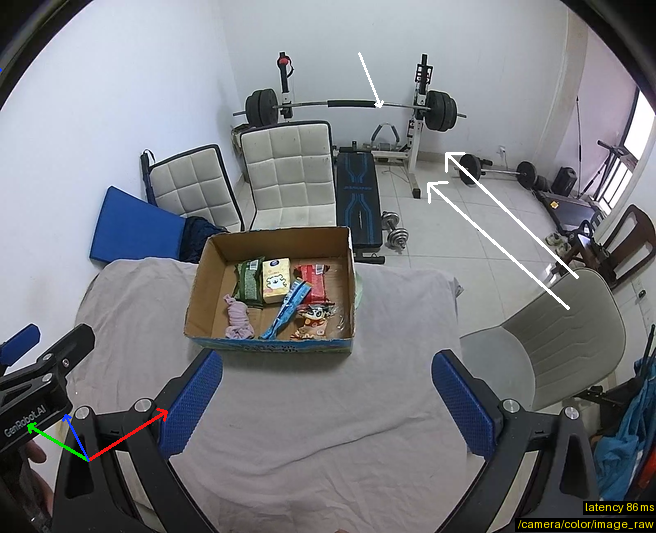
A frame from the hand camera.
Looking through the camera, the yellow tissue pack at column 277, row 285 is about 60.3 centimeters away.
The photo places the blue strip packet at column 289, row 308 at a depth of 57.6 centimeters.
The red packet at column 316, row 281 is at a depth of 61.3 centimeters.
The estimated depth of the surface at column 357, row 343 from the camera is 56.3 centimeters.
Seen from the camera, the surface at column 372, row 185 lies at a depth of 169.5 centimeters.
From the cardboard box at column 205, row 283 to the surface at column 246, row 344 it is 20.2 centimeters.
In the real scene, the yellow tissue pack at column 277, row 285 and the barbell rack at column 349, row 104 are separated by 159.1 centimeters, point to point.
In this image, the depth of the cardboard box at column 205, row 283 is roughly 58.2 centimeters.
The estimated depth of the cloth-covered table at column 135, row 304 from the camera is 62.5 centimeters.
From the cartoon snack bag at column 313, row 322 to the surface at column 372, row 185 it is 141.9 centimeters.
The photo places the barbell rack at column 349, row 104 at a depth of 151.3 centimeters.
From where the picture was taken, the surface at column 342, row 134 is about 196.2 centimeters away.
